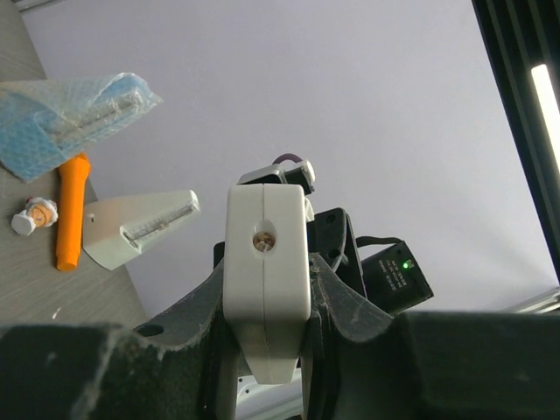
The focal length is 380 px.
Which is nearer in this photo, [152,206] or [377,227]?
[152,206]

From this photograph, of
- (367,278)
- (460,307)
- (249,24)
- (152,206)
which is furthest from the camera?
(460,307)

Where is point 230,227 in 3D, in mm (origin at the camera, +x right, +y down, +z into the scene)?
(-12, 4, 93)

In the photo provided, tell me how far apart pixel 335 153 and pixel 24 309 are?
0.638m

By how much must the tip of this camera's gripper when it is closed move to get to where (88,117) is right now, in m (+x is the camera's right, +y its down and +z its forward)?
(-0.259, -0.144, 0.365)

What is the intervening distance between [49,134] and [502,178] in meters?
0.923

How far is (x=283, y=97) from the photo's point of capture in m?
0.833

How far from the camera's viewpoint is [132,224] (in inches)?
26.35

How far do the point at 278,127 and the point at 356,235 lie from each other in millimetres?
304

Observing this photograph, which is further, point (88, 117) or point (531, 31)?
point (531, 31)

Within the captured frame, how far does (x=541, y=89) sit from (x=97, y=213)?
2437 millimetres

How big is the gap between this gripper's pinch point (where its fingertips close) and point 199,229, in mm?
712

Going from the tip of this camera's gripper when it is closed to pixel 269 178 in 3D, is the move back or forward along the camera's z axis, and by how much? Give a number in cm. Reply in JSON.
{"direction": "forward", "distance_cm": 15.0}

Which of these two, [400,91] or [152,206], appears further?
[400,91]

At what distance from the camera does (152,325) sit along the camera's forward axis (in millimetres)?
76

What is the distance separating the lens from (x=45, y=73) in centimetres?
74.5

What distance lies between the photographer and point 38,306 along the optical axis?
0.478 m

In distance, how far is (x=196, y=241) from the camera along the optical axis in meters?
0.840

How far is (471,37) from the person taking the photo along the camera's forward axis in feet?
2.812

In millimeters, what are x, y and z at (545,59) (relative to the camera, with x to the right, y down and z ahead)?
(1452, -820, 2032)

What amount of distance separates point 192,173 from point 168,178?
5.4cm

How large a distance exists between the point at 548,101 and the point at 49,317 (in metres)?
2.559

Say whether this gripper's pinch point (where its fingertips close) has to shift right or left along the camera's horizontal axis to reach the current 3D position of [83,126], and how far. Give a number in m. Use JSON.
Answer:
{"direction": "left", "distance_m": 0.268}

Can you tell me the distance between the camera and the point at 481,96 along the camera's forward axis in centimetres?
87.0

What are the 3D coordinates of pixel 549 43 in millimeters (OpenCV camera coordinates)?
(1460, -901, 2010)

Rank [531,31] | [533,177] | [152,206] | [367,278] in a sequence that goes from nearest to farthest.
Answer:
[367,278], [152,206], [531,31], [533,177]

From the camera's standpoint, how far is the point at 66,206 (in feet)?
1.937
